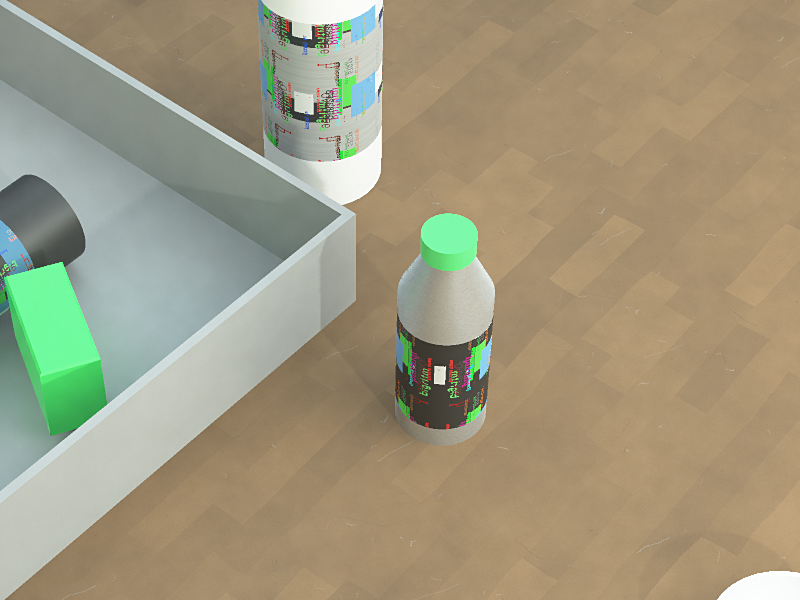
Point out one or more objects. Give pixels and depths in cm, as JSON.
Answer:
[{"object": "block", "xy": [56, 347], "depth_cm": 107.6}]

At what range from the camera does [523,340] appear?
1163 mm

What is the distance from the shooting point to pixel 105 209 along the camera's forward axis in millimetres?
1228

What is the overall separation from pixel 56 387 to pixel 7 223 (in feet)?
0.391

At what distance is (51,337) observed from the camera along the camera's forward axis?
3.546 ft

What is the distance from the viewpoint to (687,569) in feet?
3.451

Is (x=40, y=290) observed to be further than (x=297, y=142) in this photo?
No

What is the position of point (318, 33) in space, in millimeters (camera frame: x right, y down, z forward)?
(-48, -156, 1132)

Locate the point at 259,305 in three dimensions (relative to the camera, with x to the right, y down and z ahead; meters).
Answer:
(-0.080, 0.003, 1.091)

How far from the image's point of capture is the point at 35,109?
129.2 centimetres

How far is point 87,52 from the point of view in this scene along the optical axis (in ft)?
4.008

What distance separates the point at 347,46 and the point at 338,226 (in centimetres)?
11.1

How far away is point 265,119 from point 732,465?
36.2 cm

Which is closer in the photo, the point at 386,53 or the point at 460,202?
the point at 460,202

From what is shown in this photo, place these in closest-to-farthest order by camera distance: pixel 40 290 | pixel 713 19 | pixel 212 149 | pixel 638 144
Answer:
1. pixel 40 290
2. pixel 212 149
3. pixel 638 144
4. pixel 713 19

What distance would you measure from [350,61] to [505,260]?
0.529 feet

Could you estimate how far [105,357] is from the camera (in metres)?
1.144

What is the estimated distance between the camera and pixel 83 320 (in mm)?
1090
